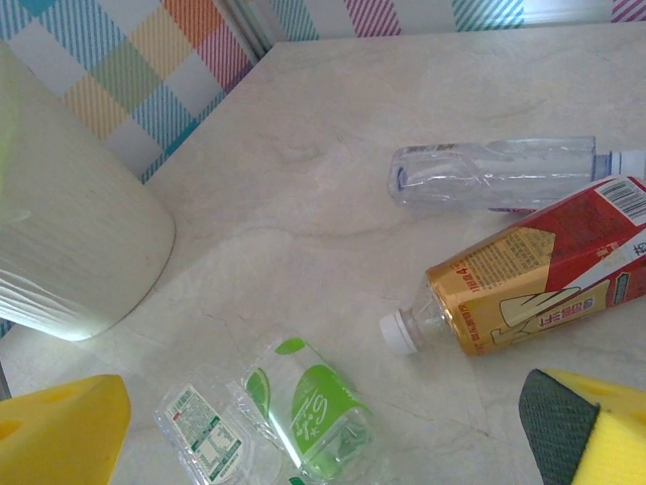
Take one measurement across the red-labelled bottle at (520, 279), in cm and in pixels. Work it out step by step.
Physical size ~ 6.7 cm
Opposite edges: (502, 232), (542, 332)
Size in the image = sqrt((542 - 502)**2 + (332 - 232)**2) = 108 px
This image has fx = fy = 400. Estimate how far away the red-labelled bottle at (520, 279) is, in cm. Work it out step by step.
Depth = focal length * physical size / size in the image = 400 * 6.7 / 108 = 24.8 cm
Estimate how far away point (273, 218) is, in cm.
46.7
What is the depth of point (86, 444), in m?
0.078
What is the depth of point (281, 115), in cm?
59.8
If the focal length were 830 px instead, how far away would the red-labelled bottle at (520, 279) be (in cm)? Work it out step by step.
Depth = focal length * physical size / size in the image = 830 * 6.7 / 108 = 51.5 cm
